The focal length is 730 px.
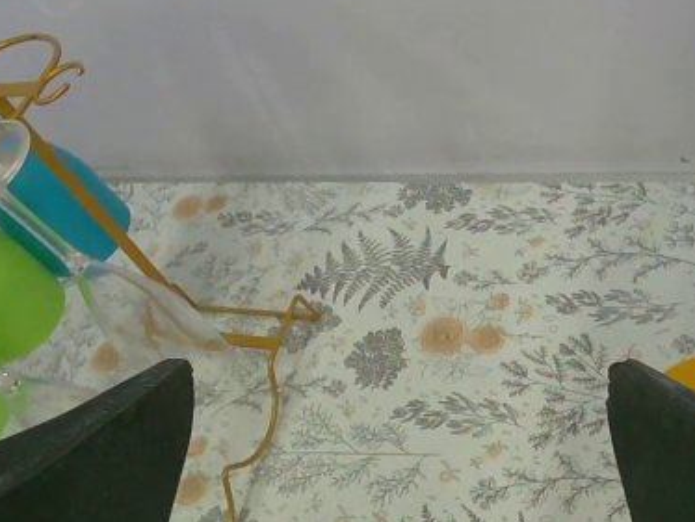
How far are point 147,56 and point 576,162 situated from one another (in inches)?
17.71

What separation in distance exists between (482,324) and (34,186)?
364 millimetres

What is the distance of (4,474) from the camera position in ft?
0.291

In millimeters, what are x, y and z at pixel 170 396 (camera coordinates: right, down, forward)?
(-33, 25, 136)

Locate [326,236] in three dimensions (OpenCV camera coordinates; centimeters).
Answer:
(-2.1, -2.5, 76.3)

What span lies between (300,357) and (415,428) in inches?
5.53

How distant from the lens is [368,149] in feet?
2.544

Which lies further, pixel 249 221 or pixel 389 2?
pixel 249 221

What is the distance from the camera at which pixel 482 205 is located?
27.89 inches

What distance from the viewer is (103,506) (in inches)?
4.21

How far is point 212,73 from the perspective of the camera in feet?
2.501

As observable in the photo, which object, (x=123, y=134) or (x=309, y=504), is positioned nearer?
(x=309, y=504)

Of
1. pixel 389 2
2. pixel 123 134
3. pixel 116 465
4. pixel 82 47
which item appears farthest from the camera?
pixel 123 134

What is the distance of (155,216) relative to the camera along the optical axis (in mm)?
892

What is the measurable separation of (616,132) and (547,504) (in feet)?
1.105

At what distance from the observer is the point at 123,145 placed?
0.921 meters

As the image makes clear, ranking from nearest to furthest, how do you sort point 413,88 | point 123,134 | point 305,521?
point 305,521
point 413,88
point 123,134

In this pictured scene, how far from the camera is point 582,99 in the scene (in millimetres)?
628

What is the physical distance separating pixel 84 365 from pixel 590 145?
556mm

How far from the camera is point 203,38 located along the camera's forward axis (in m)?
0.724

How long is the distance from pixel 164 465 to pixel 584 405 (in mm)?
467

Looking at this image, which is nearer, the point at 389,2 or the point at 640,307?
the point at 640,307

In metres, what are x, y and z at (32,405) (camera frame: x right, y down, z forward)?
(-0.173, 0.080, 0.411)
